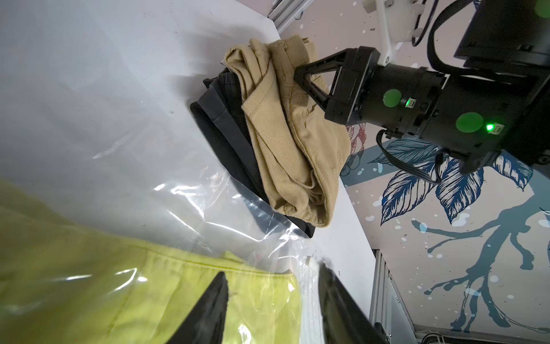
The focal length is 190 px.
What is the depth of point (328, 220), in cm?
26.4
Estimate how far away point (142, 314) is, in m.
0.115
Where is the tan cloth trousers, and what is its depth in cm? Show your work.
Position in the image: (300, 145)
Endpoints: (269, 44), (326, 225)
Span in the image = √((326 - 269)² + (225 - 44)²) = 190 px
Physical span ≈ 23.5 cm
Depth = focal length · physical span / span in the image = 190 · 23.5 / 190 = 23.5 cm
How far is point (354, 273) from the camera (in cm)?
43.7
